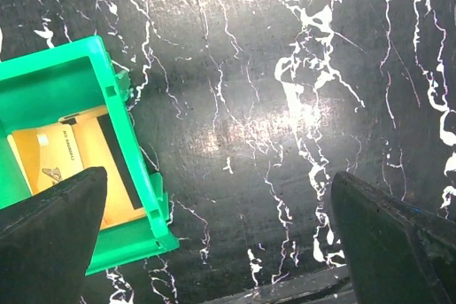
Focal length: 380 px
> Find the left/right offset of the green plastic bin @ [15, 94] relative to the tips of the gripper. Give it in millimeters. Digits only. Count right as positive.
-165
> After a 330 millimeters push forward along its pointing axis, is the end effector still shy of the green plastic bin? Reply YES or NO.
NO
